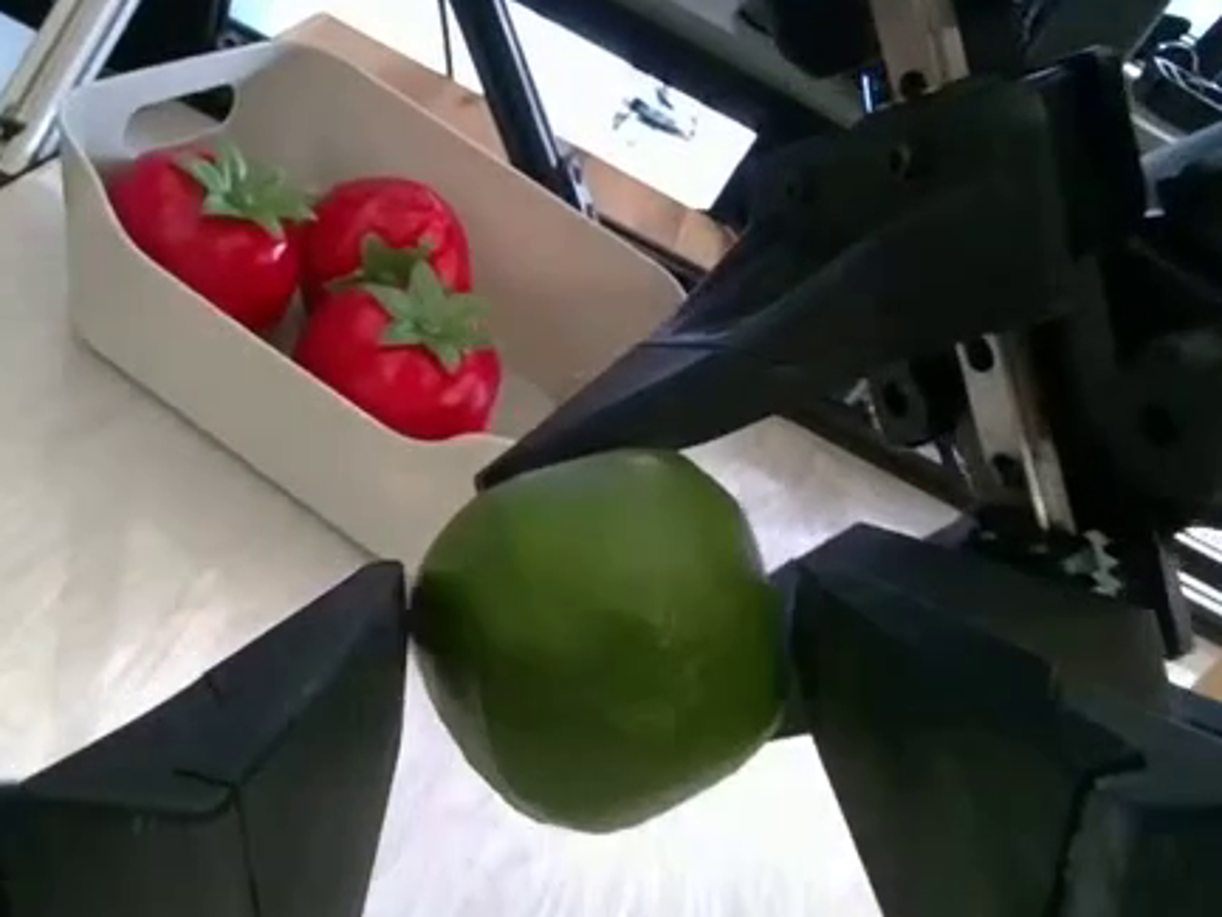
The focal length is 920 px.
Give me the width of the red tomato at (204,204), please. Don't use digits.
Six centimetres.
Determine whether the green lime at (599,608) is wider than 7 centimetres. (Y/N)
N.
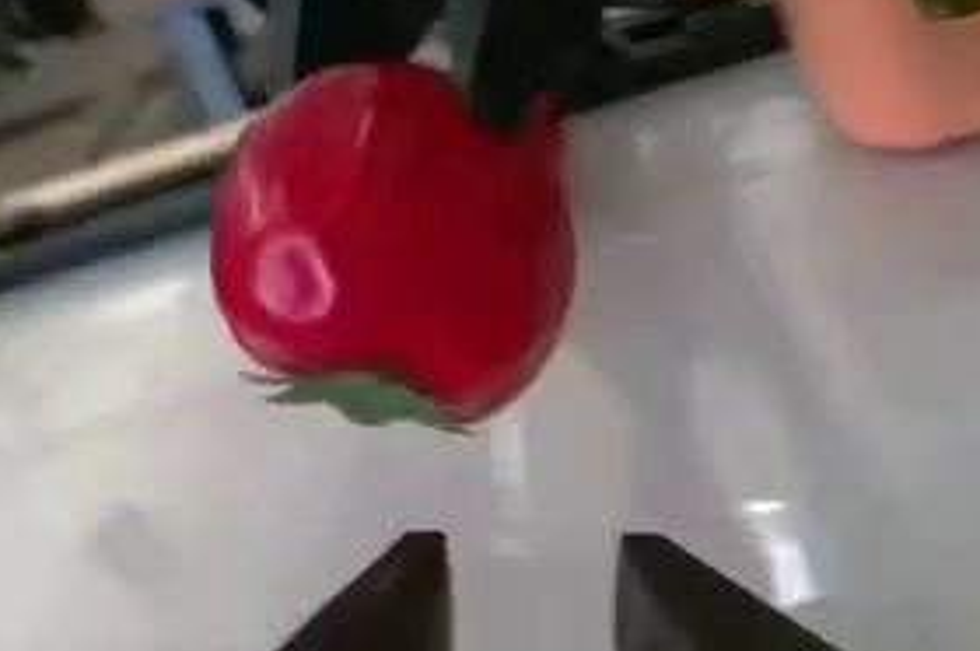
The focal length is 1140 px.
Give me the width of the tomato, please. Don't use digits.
Six centimetres.
